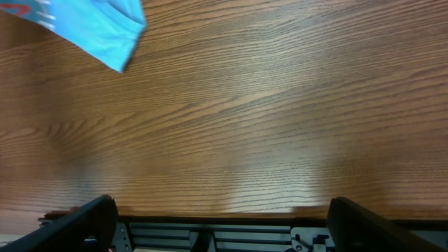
I need the approach-axis distance from the fingertips to the blue fabric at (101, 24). Give it in metres. That'd be 0.341 metres.
Does the hand have to go higher or lower in its camera image to point at the blue fabric? Go up.
How far do I shift left or right to line up with the blue fabric (metres)? Just about 0.204 metres to the left.
